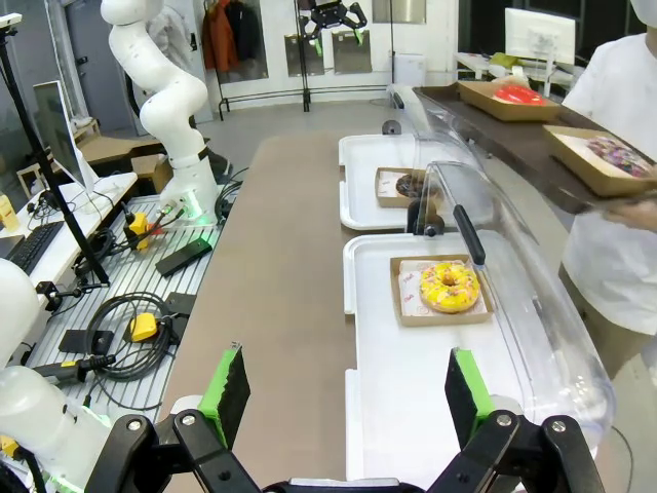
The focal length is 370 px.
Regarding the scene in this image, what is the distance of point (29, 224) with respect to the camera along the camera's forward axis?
1.030 metres

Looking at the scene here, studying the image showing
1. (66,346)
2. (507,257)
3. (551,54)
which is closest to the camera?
(507,257)

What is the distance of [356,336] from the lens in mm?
500

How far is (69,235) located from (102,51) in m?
3.916

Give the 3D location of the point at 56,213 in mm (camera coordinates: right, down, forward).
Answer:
(-972, -151, 1067)

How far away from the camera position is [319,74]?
398.9 cm

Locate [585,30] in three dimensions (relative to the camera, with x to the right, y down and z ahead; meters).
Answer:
(2.804, -2.470, 2.817)

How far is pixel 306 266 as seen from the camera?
652 mm

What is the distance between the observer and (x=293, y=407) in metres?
0.444

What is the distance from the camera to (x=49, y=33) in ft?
9.461

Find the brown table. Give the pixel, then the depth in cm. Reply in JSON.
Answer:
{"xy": [278, 267], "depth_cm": 65.6}

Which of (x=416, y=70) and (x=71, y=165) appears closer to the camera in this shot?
(x=71, y=165)

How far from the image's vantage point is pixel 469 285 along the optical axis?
53.2 cm

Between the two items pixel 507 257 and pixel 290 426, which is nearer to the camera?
pixel 507 257

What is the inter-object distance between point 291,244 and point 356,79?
3930mm

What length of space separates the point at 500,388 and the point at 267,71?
4.312 meters

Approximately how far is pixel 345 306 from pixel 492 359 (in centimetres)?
22.3

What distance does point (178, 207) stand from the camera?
3.316 feet
